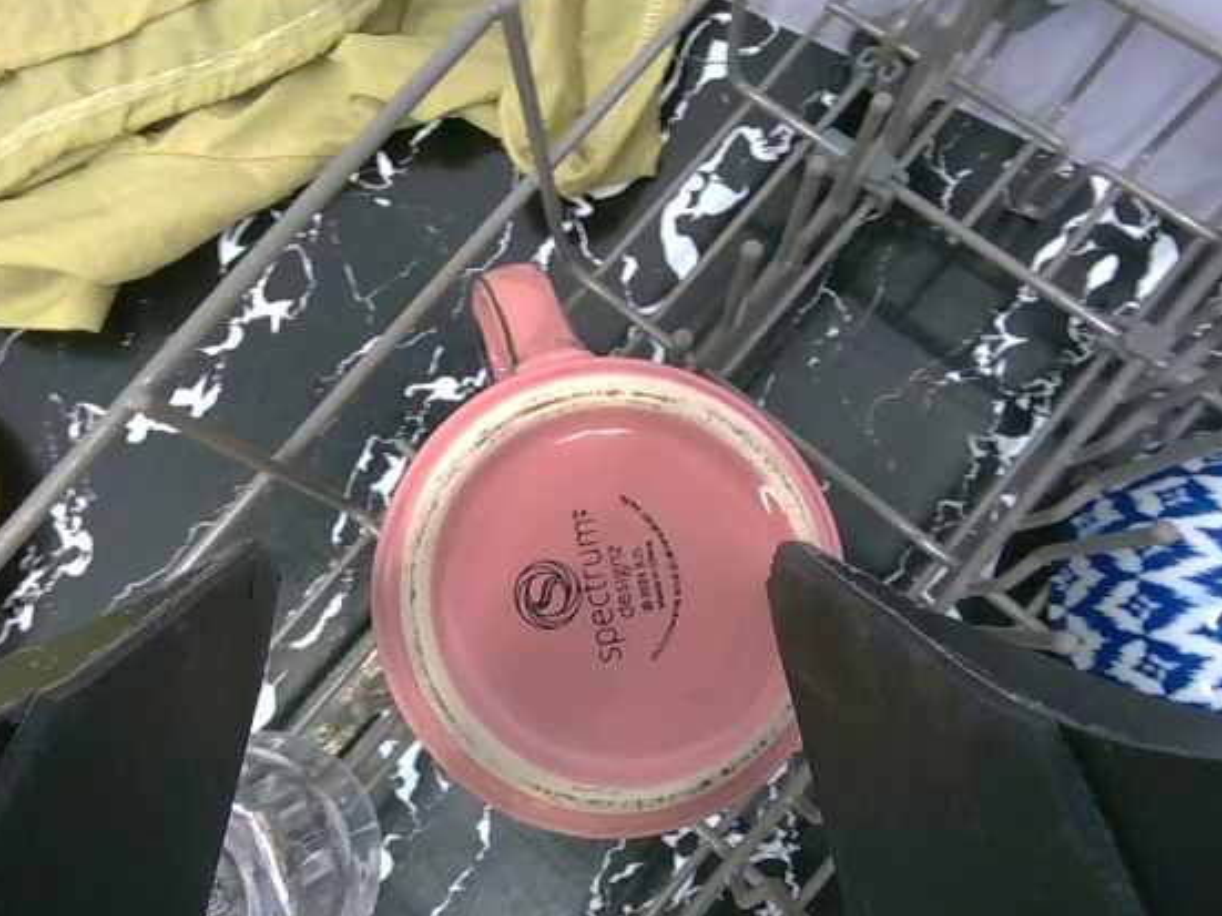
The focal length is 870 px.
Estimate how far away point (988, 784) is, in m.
0.079
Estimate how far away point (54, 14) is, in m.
0.337
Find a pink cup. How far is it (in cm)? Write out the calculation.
Position in the image: (597, 606)
Endpoints: (517, 820), (695, 376)
Size in the image = √((695 − 517)² + (820 − 376)²) = 478 px
Actual size ≈ 8.5 cm
Distance = focal length × actual size / size in the image = 870 × 8.5 / 478 = 15.5 cm
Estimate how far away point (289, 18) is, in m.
0.340
